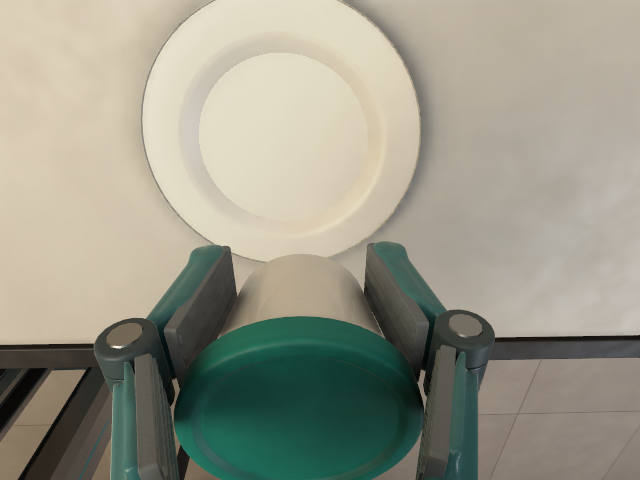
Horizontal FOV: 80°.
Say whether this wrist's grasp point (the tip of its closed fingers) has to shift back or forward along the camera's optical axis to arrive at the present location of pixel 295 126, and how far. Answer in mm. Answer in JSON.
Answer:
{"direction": "forward", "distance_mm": 115}

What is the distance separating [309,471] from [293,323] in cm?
5.9

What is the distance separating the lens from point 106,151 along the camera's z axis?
25.9 cm

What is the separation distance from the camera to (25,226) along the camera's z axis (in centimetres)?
28.4

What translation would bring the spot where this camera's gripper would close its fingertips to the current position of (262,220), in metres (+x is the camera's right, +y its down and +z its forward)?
(-0.036, -0.031, 0.146)

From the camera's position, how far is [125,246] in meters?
0.296

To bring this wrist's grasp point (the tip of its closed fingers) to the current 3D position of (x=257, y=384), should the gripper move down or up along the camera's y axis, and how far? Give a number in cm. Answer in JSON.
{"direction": "down", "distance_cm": 2.1}

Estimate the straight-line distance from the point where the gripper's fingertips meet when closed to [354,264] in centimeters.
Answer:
18.1

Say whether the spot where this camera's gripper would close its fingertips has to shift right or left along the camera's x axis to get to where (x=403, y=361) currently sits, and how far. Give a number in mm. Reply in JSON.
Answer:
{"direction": "right", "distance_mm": 29}

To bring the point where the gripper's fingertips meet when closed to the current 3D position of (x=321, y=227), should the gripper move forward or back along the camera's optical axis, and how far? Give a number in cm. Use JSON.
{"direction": "forward", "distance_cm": 14.6}

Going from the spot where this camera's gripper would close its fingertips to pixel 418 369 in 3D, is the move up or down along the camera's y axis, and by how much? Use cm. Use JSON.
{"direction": "down", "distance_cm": 2.1}

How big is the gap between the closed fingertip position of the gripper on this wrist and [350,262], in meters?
0.179

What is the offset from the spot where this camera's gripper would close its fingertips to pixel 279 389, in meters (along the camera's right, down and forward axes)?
(-0.004, 0.023, -0.035)

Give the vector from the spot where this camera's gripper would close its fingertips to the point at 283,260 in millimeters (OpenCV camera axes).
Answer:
(-6, -9, 2)

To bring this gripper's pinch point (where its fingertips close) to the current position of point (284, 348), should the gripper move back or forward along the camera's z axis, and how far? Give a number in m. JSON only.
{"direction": "back", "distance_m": 0.045}

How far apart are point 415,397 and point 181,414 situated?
0.205ft

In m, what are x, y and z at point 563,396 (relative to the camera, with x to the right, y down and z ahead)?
(1.026, 0.659, 1.599)

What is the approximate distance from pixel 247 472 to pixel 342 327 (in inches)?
2.48

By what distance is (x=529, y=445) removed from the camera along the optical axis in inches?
69.57

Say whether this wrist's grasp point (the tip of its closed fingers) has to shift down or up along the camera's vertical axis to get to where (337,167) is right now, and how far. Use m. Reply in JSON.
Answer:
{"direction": "up", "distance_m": 0.067}
